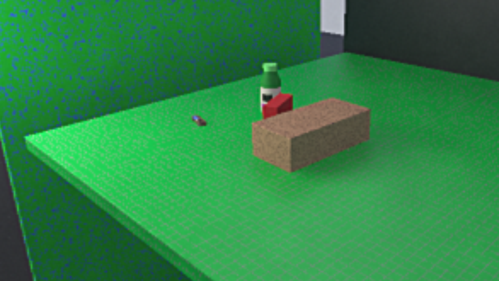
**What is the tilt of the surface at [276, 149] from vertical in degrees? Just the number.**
0

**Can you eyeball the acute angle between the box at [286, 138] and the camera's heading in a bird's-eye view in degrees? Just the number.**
52

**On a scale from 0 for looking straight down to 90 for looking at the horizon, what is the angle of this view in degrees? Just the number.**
67

